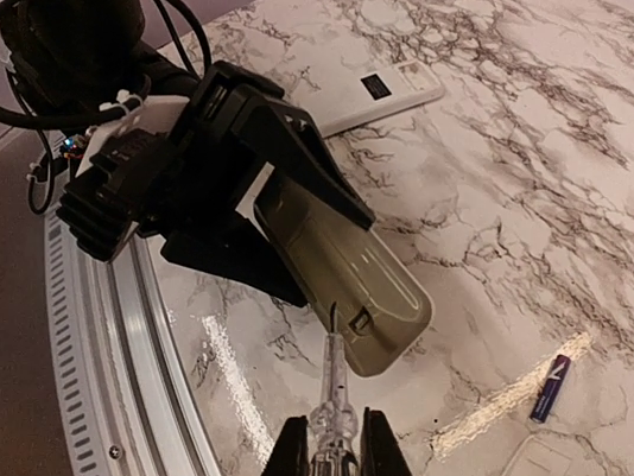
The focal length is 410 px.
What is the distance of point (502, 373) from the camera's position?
0.739 feet

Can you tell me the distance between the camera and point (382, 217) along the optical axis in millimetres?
304

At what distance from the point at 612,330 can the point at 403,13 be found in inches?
16.65

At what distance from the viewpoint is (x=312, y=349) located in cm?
26.4

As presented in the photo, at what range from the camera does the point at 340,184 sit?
0.20 meters

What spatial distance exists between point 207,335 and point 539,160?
0.29 metres

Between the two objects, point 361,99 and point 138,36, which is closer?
point 138,36

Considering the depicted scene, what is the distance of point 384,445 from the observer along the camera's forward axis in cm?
7.6

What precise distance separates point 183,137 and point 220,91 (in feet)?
0.09

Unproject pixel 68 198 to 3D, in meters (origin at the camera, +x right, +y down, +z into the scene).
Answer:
(-0.078, -0.012, 0.112)

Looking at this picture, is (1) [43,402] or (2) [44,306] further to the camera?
(2) [44,306]

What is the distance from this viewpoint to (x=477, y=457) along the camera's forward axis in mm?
203

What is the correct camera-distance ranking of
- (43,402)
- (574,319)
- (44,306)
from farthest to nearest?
(44,306) → (43,402) → (574,319)

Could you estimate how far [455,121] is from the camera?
33.8 cm

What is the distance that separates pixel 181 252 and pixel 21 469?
0.906 feet

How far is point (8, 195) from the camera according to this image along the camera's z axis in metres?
0.46

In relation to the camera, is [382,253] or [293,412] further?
[293,412]

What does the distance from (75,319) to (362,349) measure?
279mm

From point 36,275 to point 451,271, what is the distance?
400mm

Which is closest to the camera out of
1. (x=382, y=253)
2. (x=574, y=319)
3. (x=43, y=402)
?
(x=382, y=253)

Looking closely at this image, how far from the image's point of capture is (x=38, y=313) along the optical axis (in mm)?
336

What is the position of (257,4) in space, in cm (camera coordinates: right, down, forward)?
(-9.3, -35.8, 55.6)

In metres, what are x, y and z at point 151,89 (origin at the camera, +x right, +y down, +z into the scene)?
(-0.087, -0.077, 0.194)
